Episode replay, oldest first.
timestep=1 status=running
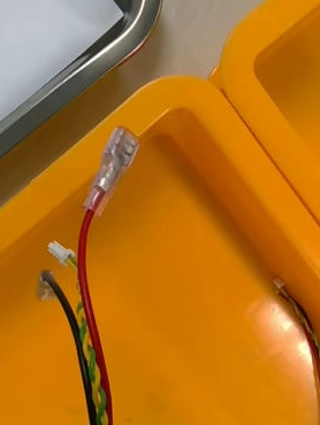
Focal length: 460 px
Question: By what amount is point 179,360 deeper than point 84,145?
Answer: From the camera, point 179,360 is more distant than point 84,145 by 8.0 centimetres.

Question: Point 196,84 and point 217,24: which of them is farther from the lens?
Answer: In terms of distance to the camera, between point 196,84 and point 217,24 the larger belongs to point 217,24.

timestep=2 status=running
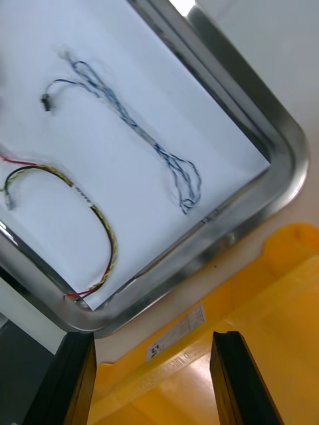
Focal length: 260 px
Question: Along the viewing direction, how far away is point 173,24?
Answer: The camera sees point 173,24 at a depth of 17.2 centimetres.

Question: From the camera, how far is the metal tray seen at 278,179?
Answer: As far as I can tell, the metal tray seen at 278,179 is 18.7 centimetres from the camera.

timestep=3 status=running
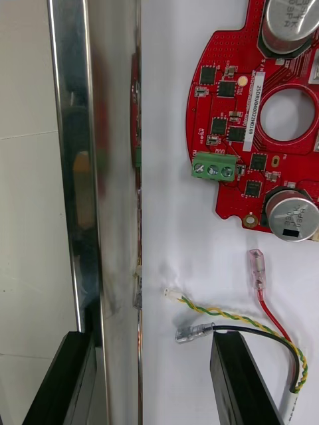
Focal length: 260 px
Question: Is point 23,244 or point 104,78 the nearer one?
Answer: In this photo, of point 23,244 and point 104,78, the one closer to the camera is point 104,78.

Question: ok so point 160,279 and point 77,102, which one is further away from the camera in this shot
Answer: Of point 160,279 and point 77,102, the more remote from the camera is point 160,279.

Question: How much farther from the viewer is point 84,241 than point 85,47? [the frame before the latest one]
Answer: Depth-wise, point 84,241 exceeds point 85,47 by 5.2 centimetres.

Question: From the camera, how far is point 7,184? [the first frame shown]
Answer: As far as I can tell, point 7,184 is 26.8 centimetres from the camera.

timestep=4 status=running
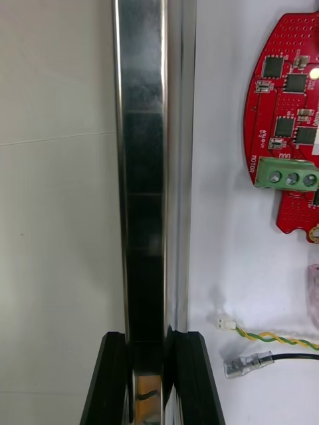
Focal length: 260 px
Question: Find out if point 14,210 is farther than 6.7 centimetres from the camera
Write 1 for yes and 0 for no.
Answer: 1

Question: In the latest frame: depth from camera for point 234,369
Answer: The depth at point 234,369 is 12.8 centimetres.

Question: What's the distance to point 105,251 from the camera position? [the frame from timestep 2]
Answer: The depth of point 105,251 is 24.4 centimetres.

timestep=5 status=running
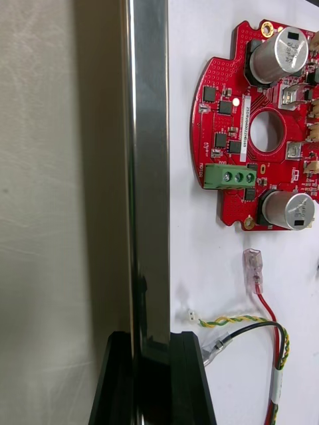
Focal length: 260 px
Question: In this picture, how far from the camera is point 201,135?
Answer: From where the picture was taken, point 201,135 is about 12.0 centimetres away.

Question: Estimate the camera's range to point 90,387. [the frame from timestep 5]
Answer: The distance between the camera and point 90,387 comes out to 10.7 centimetres.

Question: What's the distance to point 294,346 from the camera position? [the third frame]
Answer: From the lens, point 294,346 is about 12.6 centimetres away.

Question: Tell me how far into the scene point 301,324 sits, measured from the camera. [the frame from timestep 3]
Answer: Seen from the camera, point 301,324 lies at a depth of 12.6 centimetres.

